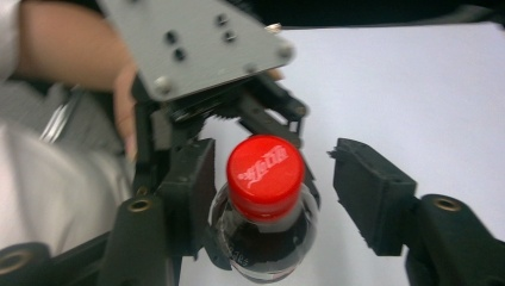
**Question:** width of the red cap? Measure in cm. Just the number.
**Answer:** 2.8

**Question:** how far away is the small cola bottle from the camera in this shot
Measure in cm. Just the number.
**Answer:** 10.2

